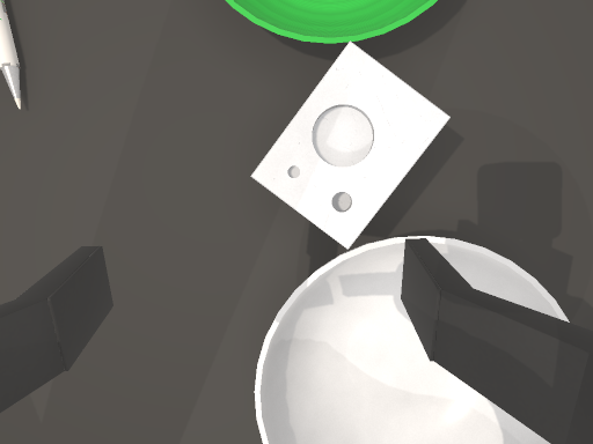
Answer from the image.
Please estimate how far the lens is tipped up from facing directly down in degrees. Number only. 5
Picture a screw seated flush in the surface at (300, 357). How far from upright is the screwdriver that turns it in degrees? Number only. 45
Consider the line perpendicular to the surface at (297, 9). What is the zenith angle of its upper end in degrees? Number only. 35
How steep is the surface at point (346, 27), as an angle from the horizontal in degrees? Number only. 49
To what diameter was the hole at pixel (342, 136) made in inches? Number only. 1
